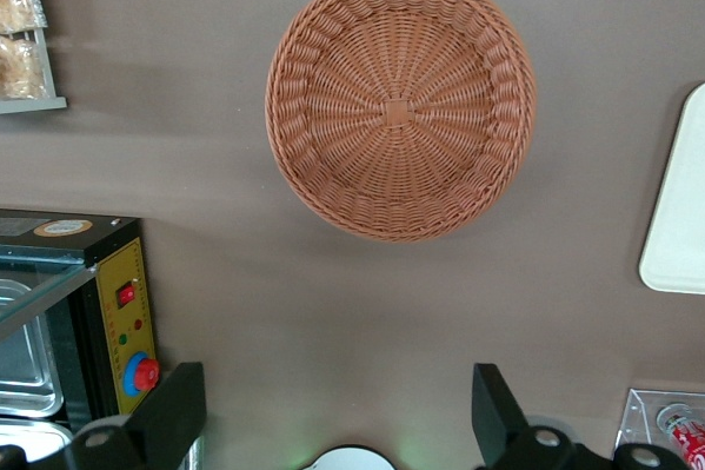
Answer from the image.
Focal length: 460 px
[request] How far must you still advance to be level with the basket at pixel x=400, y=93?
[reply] That'd be 39.3 centimetres.
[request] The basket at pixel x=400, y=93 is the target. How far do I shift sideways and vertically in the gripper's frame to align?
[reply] Go 4.3 centimetres right and 14.0 centimetres up.
